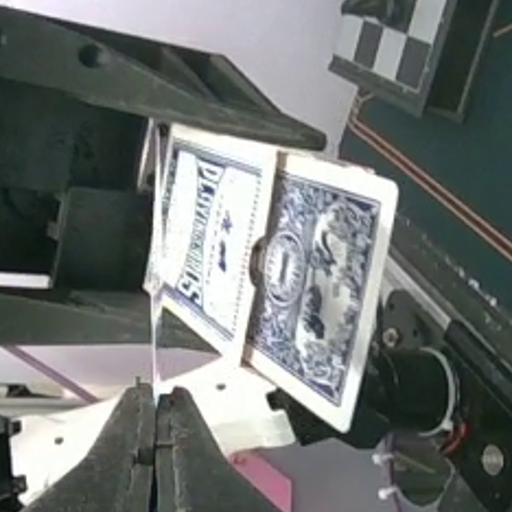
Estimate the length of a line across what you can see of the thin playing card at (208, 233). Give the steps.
Physical size ≈ 6.1 cm
Edges: (193, 328), (225, 138)
Size in pixels = sqrt((225 - 193)^2 + (328 - 138)^2) = 193 px
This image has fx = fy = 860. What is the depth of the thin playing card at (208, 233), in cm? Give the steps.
Distance from the camera = focal length * physical size / size in pixels = 860 * 6.1 / 193 = 27.2 cm
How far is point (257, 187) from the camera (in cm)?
25.0
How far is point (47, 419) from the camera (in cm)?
61.3
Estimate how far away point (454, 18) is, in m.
0.607
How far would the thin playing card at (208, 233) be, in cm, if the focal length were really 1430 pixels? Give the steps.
Distance from the camera = focal length * physical size / size in pixels = 1430 * 6.1 / 193 = 45.2 cm
